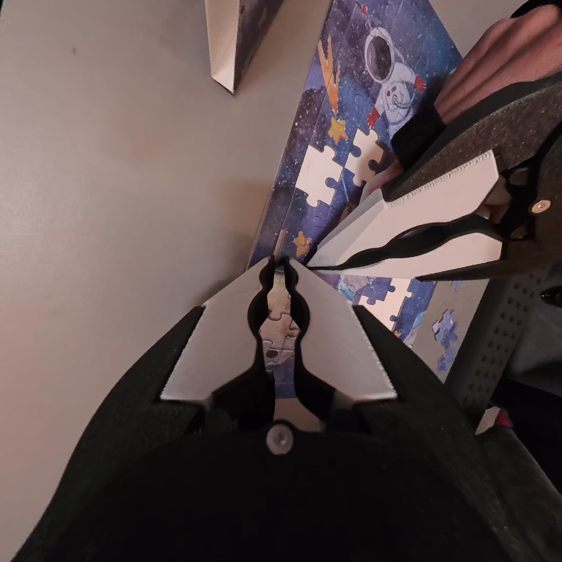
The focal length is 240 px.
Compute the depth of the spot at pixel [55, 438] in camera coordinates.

12.3 cm

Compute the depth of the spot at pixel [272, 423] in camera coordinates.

19.0 cm

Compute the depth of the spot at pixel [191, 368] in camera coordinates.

7.1 cm

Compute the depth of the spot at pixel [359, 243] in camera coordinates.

13.1 cm

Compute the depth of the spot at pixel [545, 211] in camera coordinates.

10.0 cm

